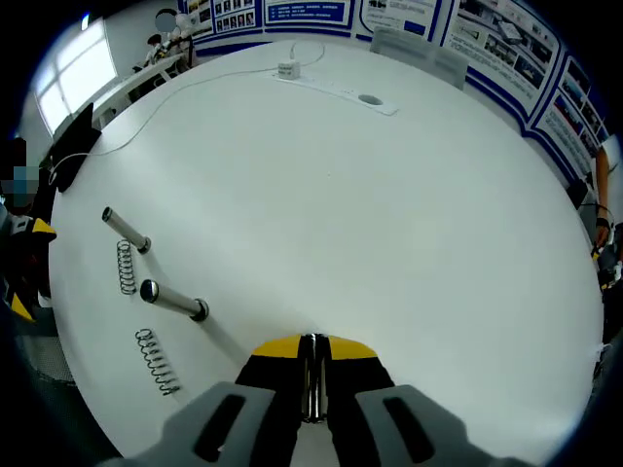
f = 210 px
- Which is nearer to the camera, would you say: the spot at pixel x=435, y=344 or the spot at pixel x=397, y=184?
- That's the spot at pixel x=435, y=344.
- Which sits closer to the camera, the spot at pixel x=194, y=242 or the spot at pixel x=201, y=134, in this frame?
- The nearer one is the spot at pixel x=194, y=242.
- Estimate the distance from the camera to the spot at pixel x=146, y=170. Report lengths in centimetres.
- The spot at pixel x=146, y=170 sits about 18.6cm away.
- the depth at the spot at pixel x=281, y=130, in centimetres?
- That's 21.5cm.
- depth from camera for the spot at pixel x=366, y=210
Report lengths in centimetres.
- Its depth is about 16.8cm.
